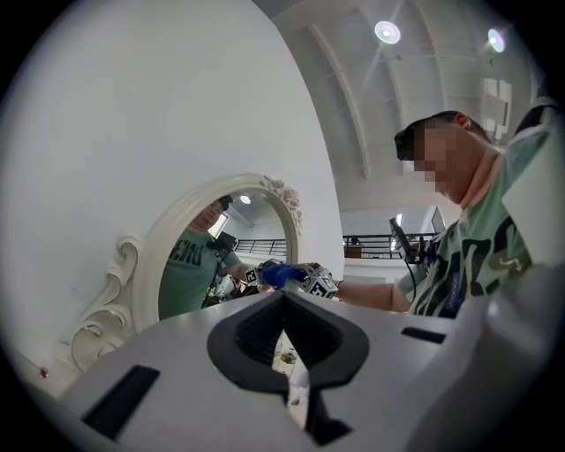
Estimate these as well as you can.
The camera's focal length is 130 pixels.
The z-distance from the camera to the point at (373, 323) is 0.055 m.
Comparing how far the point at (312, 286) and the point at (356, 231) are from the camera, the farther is the point at (356, 231).
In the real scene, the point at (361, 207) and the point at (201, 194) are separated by 6.478 m, point to point.
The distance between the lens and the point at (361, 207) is 5.508 m.
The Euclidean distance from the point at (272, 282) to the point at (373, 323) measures 0.466 m.
